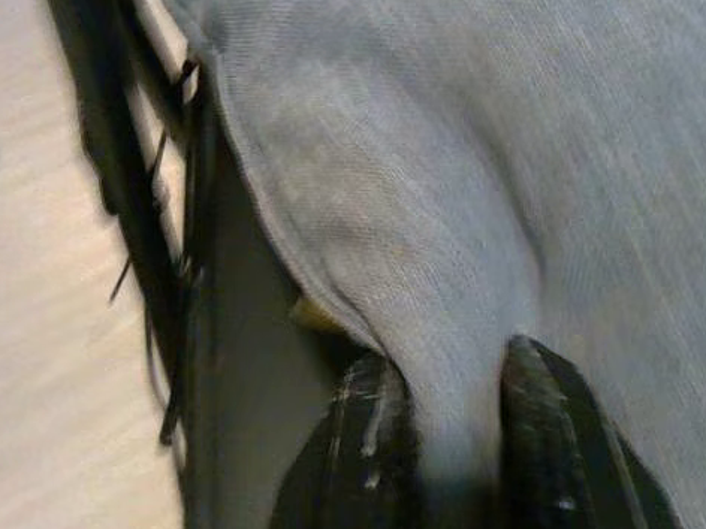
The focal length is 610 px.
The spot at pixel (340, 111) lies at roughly 112 mm from the camera.
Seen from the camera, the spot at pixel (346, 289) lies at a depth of 98 mm.
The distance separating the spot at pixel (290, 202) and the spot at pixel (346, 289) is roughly 23 mm.
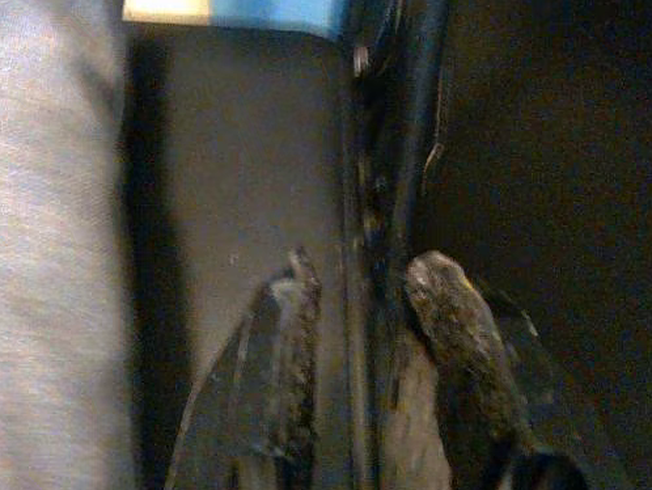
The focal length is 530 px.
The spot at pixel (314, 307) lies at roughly 94 mm from the camera.
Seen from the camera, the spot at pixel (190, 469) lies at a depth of 67 mm.
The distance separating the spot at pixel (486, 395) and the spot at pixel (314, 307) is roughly 32 mm.
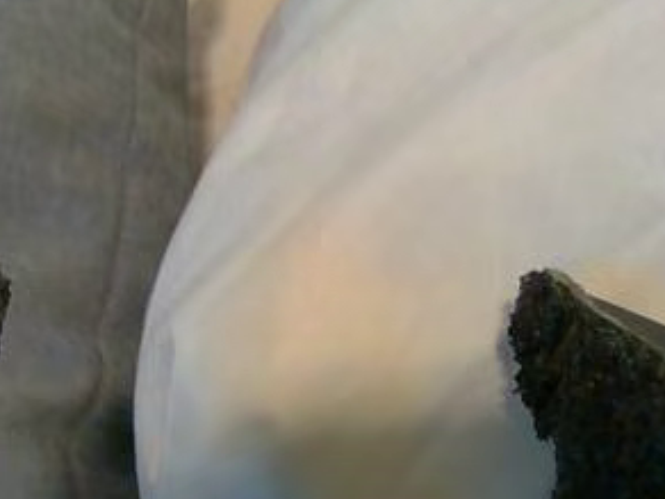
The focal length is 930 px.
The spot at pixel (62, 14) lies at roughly 196 mm from the camera.
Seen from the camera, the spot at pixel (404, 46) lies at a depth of 160 mm.
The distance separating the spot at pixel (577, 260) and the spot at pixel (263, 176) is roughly 59 mm.
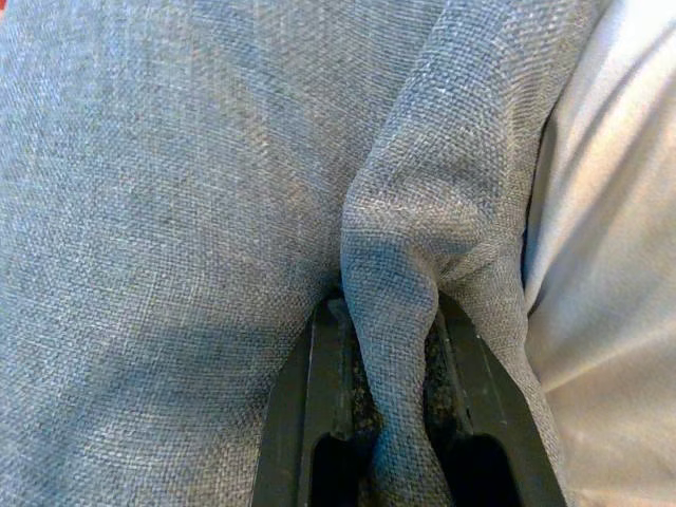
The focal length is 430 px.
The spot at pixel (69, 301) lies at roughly 83 mm from the camera.
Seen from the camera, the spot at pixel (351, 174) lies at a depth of 87 mm.
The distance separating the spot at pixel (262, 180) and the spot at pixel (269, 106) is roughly 14 mm.
